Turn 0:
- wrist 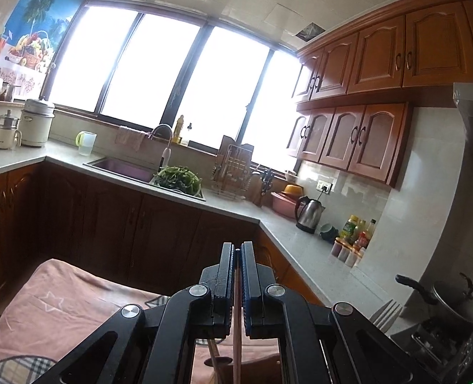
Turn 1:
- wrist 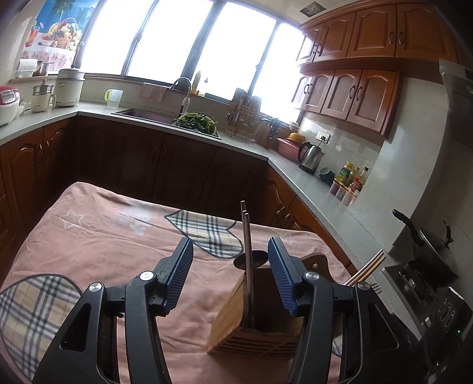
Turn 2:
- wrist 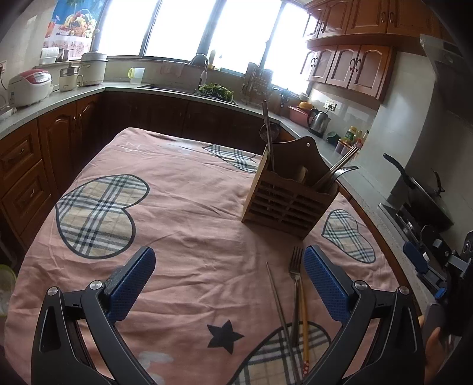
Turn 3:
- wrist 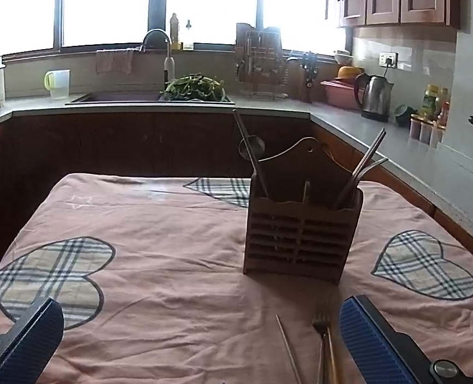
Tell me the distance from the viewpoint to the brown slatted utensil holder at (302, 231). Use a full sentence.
The camera depth at the brown slatted utensil holder at (302, 231) is 0.43 m.

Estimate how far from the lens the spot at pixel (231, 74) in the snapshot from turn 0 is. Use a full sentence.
The picture puts the spot at pixel (231, 74) in the snapshot from turn 0 at a depth of 1.82 m.

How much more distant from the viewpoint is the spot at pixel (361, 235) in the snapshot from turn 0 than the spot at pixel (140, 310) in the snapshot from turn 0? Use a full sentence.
Along the depth axis, the spot at pixel (361, 235) in the snapshot from turn 0 lies beyond the spot at pixel (140, 310) in the snapshot from turn 0 by 1.03 m.

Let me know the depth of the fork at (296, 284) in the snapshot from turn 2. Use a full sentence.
Relative to the camera, the fork at (296, 284) in the snapshot from turn 2 sits at a depth of 0.25 m.

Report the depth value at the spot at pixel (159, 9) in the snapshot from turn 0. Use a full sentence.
Along the camera's viewing axis, the spot at pixel (159, 9) in the snapshot from turn 0 is 1.43 m out.

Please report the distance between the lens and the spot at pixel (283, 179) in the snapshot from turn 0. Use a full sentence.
The picture puts the spot at pixel (283, 179) in the snapshot from turn 0 at a depth of 1.95 m.

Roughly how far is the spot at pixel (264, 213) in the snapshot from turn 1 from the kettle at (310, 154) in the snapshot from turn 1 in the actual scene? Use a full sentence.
The segment joining the spot at pixel (264, 213) in the snapshot from turn 1 and the kettle at (310, 154) in the snapshot from turn 1 has a length of 0.62 m.

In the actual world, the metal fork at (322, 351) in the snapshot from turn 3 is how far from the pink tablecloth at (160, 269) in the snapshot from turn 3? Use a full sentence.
As the crow flies, the metal fork at (322, 351) in the snapshot from turn 3 to the pink tablecloth at (160, 269) in the snapshot from turn 3 is 0.24 m.

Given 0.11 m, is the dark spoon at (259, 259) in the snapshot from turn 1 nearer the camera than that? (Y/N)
N.

